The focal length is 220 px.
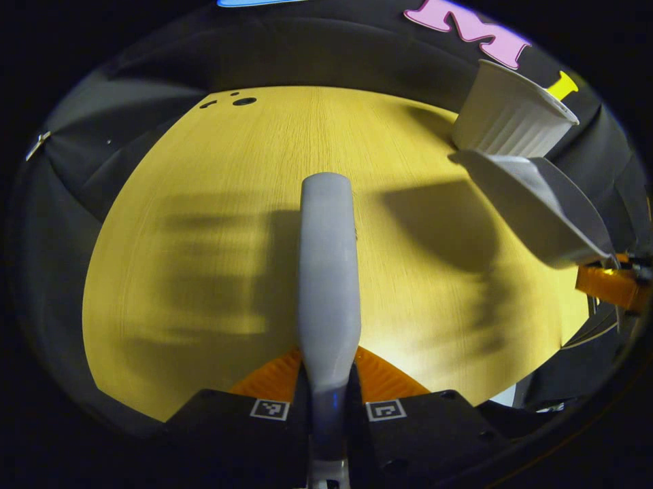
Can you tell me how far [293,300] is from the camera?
0.603ft

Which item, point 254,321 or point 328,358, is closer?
point 328,358

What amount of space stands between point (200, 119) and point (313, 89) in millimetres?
308

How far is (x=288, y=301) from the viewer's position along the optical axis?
18.3cm

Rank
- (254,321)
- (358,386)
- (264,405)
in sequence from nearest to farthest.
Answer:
(264,405)
(358,386)
(254,321)

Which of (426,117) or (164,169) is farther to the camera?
(426,117)

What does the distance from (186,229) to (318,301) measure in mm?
187

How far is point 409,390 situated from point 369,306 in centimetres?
11.4

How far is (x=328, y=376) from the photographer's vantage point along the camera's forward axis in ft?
0.299

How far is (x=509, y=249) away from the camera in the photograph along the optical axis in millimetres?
245

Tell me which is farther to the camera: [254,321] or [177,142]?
[177,142]

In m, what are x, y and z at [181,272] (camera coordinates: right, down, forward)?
(-0.145, 0.030, 0.181)

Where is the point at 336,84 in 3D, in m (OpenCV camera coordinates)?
(0.025, -0.513, 0.454)

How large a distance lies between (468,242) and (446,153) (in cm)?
23.0

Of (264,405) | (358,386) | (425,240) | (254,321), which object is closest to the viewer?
(264,405)

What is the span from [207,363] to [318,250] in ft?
0.506

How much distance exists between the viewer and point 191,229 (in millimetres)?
205

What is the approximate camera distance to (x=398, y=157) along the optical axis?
0.308 meters

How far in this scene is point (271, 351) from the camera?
0.519 ft

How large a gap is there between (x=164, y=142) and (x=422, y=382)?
0.565 metres

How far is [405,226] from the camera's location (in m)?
0.240

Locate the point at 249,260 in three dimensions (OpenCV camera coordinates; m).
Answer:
(-0.073, 0.017, 0.198)

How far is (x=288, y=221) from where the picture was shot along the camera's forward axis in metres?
0.225
